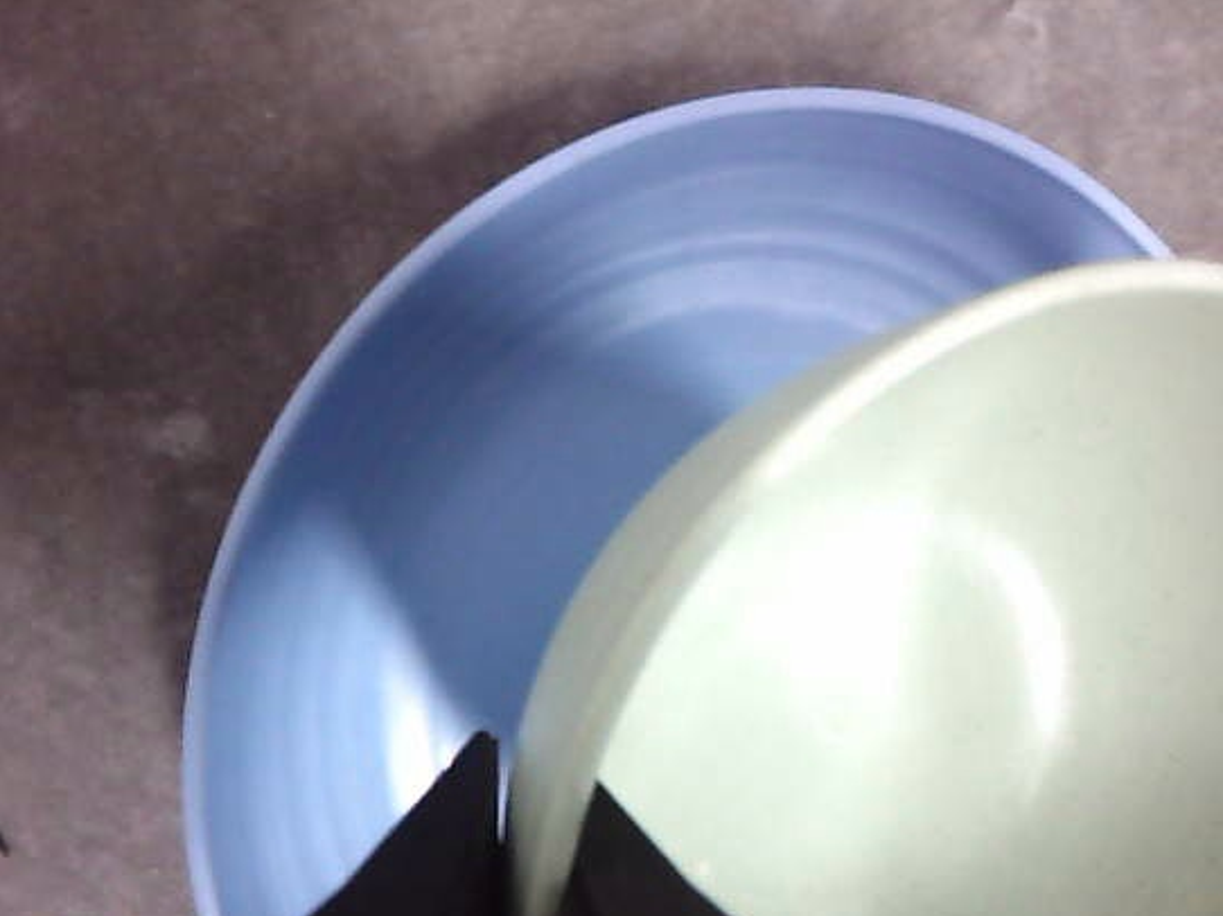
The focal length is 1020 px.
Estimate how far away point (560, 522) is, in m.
0.17
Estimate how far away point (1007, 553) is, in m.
0.15
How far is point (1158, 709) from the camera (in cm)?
14.9
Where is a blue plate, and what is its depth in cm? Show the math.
Position in the image: (718, 242)
Edge pixels: (185, 720), (963, 115)
Apparent span = √((963 - 185)² + (720 - 115)²) = 986 px
Real span ≈ 15.0 cm
Distance from the camera = focal length × real span / apparent span = 1020 × 15.0 / 986 = 15.5 cm
